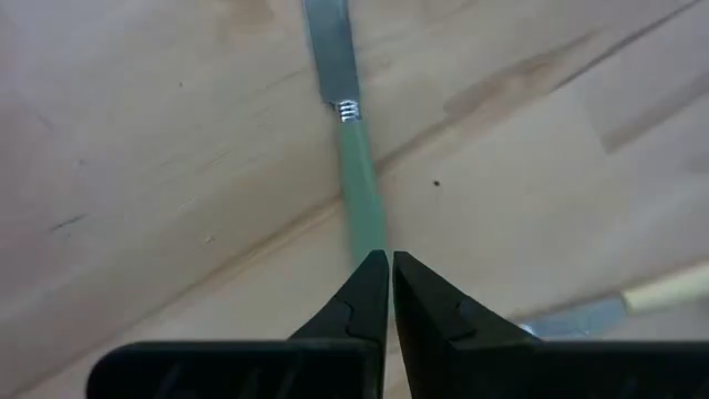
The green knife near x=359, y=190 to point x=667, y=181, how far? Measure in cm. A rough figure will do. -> 17
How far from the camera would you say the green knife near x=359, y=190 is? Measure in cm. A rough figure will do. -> 17
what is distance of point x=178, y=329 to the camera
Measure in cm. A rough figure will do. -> 17
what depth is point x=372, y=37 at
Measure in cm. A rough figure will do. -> 17
